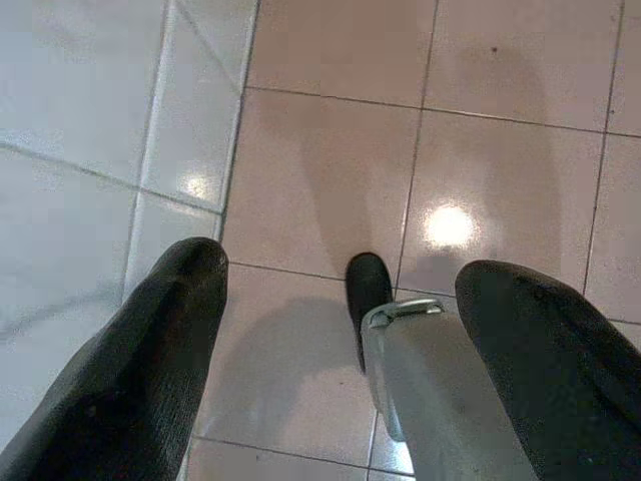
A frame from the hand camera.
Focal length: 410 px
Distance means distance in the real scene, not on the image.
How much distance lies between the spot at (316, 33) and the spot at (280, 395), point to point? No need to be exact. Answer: approximately 57 cm
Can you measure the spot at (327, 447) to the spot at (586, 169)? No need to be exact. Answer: approximately 58 cm
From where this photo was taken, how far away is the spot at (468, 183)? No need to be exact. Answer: approximately 63 cm
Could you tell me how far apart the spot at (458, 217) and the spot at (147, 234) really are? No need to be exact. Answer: approximately 44 cm
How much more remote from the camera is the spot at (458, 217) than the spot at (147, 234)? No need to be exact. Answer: approximately 24 cm
